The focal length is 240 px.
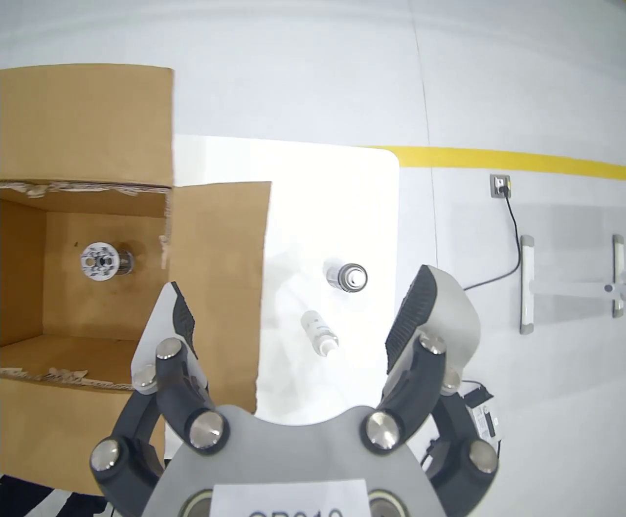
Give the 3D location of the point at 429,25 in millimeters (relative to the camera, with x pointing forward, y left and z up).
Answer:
(1149, -620, 1230)

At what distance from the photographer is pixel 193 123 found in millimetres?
977

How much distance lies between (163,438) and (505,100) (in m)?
1.846

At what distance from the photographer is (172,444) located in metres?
0.403

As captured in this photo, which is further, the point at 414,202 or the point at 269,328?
the point at 414,202

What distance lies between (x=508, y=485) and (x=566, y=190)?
5.060 feet

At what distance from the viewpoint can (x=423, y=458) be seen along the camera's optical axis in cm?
100.5

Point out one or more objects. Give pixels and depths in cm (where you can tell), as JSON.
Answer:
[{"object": "small white bottle", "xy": [319, 333]}, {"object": "box floor", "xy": [100, 260], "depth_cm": 33.7}, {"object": "dark spray can", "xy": [348, 276], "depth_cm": 34.8}]

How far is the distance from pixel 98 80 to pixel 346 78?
1141 mm

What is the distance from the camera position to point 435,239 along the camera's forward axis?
1.066 meters

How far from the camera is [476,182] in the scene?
111.3cm

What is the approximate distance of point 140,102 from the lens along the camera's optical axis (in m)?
0.232

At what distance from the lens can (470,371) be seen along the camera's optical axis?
41.00 inches

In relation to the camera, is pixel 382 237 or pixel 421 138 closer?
pixel 382 237

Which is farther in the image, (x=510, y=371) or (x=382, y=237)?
(x=510, y=371)

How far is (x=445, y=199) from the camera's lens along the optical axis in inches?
42.77

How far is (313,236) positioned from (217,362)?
0.268 m

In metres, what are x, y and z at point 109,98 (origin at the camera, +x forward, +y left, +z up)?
(0.227, 0.211, 0.166)
